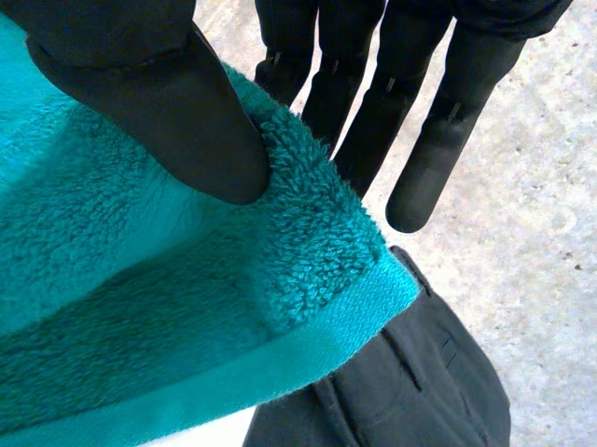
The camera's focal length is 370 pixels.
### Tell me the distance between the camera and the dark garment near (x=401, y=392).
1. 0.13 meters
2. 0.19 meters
2

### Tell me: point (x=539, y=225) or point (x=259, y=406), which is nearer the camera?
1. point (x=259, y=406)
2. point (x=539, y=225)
1

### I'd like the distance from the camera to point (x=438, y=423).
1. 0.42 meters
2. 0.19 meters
2

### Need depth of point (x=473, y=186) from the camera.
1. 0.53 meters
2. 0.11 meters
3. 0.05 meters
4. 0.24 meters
1

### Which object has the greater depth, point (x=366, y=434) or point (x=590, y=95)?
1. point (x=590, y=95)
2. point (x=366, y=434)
1

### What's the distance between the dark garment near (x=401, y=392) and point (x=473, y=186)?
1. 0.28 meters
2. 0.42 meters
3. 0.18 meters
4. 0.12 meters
2

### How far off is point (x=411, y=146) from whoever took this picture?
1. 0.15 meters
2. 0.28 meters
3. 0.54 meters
3

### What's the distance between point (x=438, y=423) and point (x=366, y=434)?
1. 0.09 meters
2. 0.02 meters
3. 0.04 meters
3

